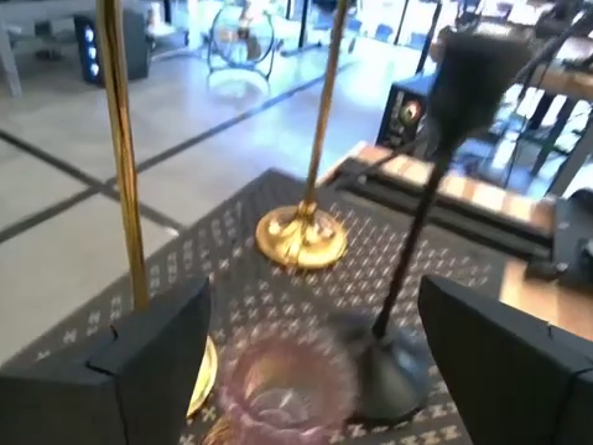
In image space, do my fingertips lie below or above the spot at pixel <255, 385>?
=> Above
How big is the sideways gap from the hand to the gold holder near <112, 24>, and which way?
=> Left by 5.5 cm
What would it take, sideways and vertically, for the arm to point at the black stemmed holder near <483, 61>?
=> Right by 4.9 cm, up by 6.1 cm
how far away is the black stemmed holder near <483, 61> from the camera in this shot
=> Roughly 11.7 cm
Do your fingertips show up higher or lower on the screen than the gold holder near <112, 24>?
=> Lower
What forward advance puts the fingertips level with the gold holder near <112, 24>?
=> Roughly 2.1 cm
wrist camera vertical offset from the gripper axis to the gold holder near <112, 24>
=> Up by 7.0 cm
